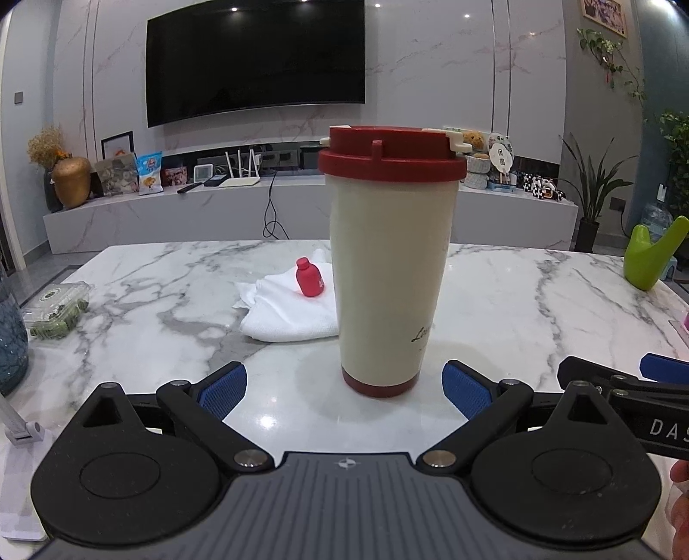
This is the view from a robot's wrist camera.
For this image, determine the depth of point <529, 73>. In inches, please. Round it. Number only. 51
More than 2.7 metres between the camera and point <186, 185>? no
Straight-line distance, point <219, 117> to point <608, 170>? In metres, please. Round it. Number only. 2.42
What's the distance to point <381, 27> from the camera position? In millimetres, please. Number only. 1246
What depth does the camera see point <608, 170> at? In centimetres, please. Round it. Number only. 147
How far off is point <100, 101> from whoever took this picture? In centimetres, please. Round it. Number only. 138
